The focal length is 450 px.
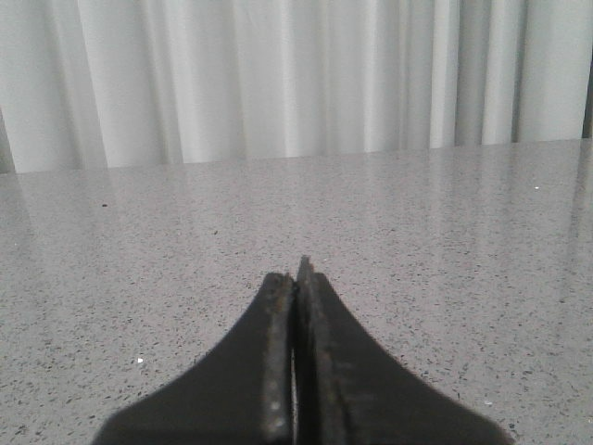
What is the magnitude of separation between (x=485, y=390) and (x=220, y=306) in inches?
6.94

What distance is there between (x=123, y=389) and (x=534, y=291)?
268mm

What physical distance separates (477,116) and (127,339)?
0.655 meters

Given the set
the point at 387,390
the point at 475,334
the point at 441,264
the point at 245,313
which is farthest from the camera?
the point at 441,264

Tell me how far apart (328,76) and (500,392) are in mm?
588

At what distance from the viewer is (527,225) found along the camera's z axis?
421 mm

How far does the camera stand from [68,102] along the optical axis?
2.478ft

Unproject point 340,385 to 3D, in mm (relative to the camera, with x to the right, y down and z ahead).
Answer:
(6, 27, 68)

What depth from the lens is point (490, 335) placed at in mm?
272

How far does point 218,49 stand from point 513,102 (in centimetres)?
48.4

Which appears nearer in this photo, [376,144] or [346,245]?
[346,245]

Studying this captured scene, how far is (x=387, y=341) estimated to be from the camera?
0.272 metres

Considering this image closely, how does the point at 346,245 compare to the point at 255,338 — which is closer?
the point at 255,338

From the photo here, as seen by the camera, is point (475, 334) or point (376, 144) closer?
point (475, 334)

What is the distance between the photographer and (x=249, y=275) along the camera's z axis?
14.25 inches

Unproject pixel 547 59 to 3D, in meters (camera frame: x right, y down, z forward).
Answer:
(0.394, -0.224, 0.722)

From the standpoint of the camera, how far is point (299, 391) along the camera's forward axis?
0.095 metres

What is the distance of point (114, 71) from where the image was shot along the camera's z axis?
72.0cm

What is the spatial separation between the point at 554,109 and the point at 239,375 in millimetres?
810

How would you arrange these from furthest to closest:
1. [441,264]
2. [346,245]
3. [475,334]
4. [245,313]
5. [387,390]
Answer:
[346,245], [441,264], [475,334], [245,313], [387,390]

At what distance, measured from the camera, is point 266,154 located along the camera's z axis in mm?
770

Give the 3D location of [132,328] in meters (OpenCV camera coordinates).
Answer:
(-0.110, 0.084, 0.304)

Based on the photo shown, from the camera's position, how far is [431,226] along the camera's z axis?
0.433 metres
